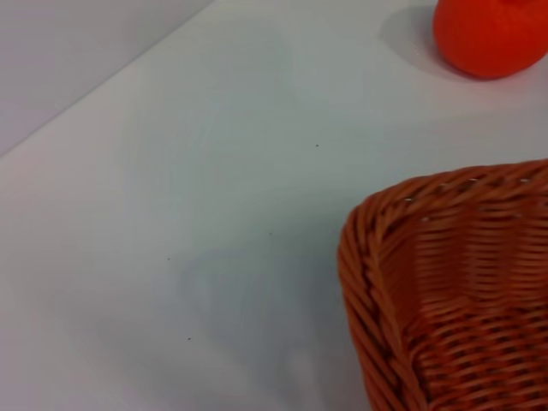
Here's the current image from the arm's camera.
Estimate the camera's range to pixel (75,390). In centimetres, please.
27.8
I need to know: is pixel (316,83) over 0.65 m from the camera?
no
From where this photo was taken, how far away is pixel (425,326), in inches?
11.6
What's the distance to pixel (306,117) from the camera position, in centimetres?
36.8
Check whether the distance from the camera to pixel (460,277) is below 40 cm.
yes
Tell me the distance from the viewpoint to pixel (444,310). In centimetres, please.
29.6
